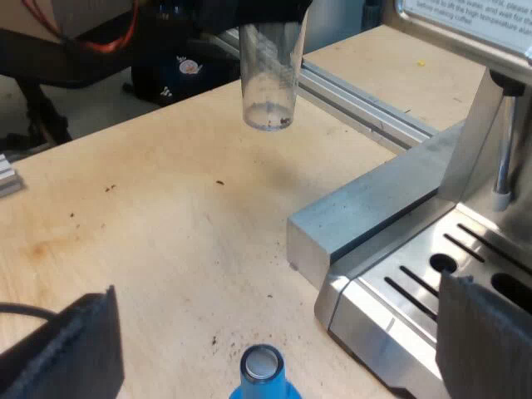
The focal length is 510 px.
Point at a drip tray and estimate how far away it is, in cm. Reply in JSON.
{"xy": [385, 319], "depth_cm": 31.5}
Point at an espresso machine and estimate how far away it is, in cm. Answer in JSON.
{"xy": [414, 253], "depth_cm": 35.3}
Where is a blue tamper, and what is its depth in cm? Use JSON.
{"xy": [263, 378], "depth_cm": 27.3}
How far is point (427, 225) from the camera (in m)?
0.374
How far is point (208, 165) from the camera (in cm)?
52.2
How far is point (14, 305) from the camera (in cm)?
39.2
